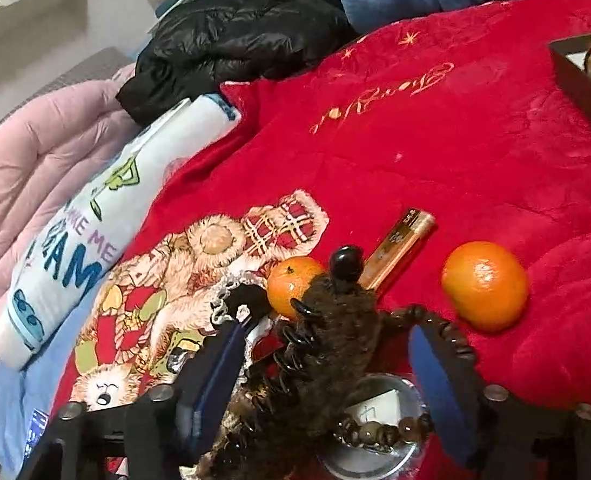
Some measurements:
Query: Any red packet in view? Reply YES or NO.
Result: NO
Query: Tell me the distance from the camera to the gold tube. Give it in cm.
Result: Somewhere near 17.2cm.
